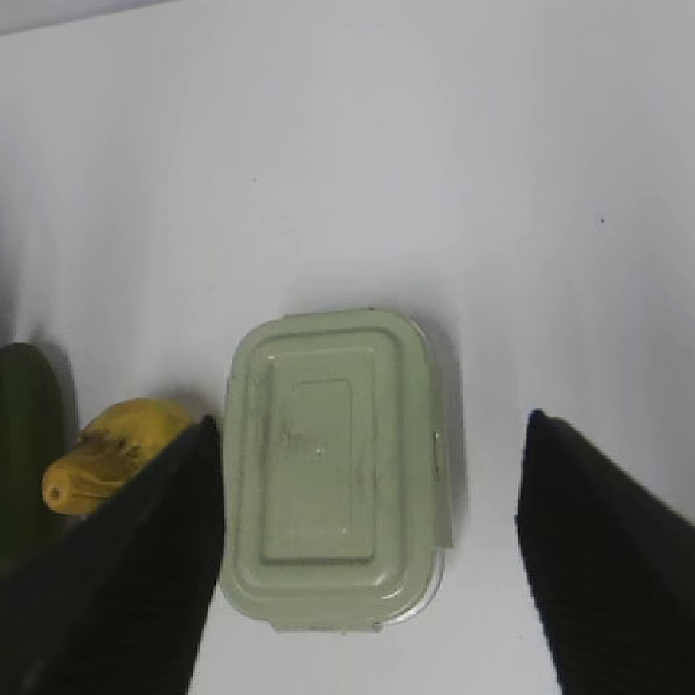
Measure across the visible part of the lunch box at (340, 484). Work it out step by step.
Physical size ≈ 14.3 cm
Endpoints: (338, 630), (344, 310)
Size in the image = √((344 − 338)² + (630 − 310)²) = 320 px
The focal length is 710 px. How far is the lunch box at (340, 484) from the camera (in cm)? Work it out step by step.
Distance = focal length × physical size / size in the image = 710 × 14.3 / 320 = 31.7 cm
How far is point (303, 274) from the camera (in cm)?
42.5
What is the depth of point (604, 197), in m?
0.39
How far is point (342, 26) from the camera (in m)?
0.48
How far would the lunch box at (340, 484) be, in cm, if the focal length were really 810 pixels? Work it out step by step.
Distance = focal length × physical size / size in the image = 810 × 14.3 / 320 = 36.2 cm
